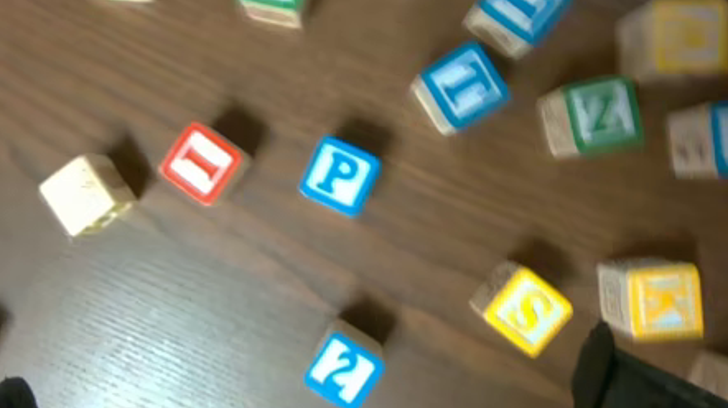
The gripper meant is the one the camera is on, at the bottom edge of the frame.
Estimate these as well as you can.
In the photo, the block at (521, 7) is found to the right of the gripper.
The horizontal offset in the image from the tool tip to the cube at (458, 89) is 7 centimeters to the right.
The cube at (458, 89) lies ahead of the gripper tips, along the gripper axis, by 17 centimeters.
